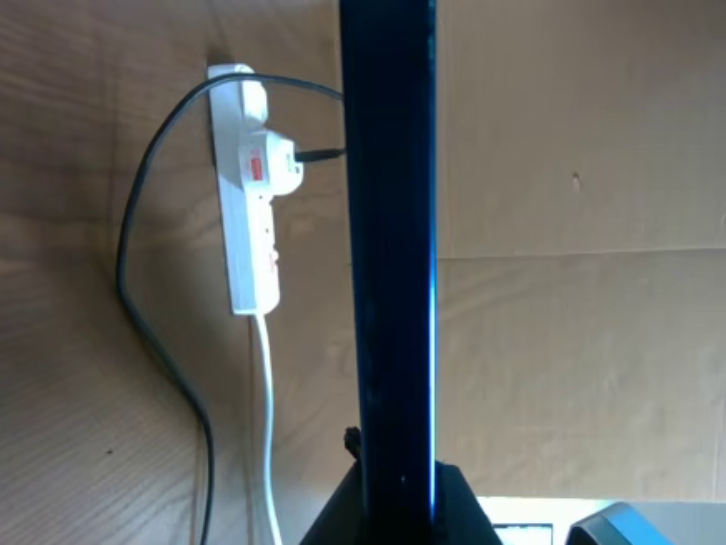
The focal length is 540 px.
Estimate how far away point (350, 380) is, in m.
0.913
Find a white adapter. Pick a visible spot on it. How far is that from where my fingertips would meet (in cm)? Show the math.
Where the fingertips would meet: at (406, 492), depth ≈ 9.5 cm
White adapter: at (258, 167), depth ≈ 42.8 cm
Ahead = object depth - fingertip depth = 42.8 - 9.5 = 33.3 cm
Right of the fingertips ≈ -12.0 cm
Down from the fingertips ≈ -13.9 cm
Straight-line distance = √(ahead² + right² + down²) = √(33.3² + (-12.0)² + (-13.9)²) = 38.0 cm
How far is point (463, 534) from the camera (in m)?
0.067
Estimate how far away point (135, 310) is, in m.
0.333
